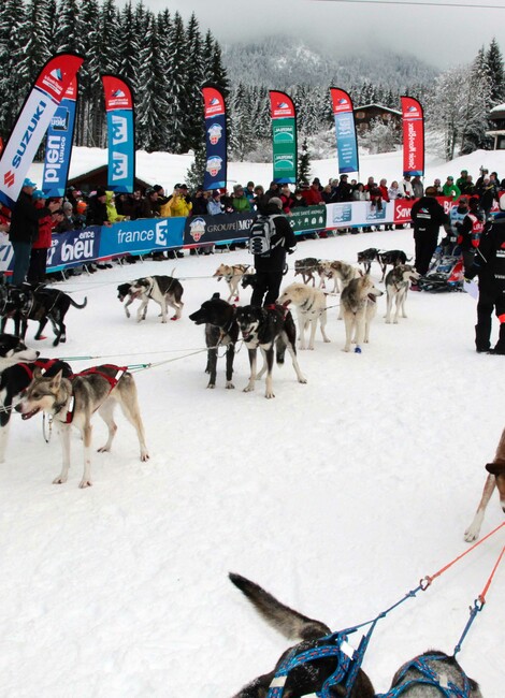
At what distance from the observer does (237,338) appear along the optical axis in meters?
6.03

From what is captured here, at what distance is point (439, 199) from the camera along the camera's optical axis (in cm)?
2103

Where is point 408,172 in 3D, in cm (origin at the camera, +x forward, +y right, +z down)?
(2198, 596, -674)

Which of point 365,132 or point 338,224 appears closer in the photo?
point 338,224

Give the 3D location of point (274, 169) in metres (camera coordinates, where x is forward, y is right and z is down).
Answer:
(18.39, 0.70, -5.74)

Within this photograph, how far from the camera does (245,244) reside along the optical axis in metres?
16.5

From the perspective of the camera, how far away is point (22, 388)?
426 cm

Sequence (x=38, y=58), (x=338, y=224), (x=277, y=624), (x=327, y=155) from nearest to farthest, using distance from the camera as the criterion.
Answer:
1. (x=277, y=624)
2. (x=338, y=224)
3. (x=38, y=58)
4. (x=327, y=155)

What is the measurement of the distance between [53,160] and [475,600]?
1226 cm

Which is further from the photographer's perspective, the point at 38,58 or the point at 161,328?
the point at 38,58

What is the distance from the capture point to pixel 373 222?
64.7 ft

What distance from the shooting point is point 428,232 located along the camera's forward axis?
11.0m

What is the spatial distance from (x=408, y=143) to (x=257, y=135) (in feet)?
137

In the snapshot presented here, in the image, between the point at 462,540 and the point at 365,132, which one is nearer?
the point at 462,540

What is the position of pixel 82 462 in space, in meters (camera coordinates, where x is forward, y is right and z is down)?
(4.29, -1.27, 0.84)

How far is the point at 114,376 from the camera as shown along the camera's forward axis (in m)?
4.18

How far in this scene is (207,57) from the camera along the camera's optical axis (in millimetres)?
48750

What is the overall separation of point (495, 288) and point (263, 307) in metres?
2.79

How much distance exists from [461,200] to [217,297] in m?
8.14

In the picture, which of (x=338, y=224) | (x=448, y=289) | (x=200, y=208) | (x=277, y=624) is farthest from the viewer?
(x=338, y=224)

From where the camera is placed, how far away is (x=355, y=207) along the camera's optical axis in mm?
19094

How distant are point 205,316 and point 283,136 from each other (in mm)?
13832

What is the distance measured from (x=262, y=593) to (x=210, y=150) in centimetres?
1616
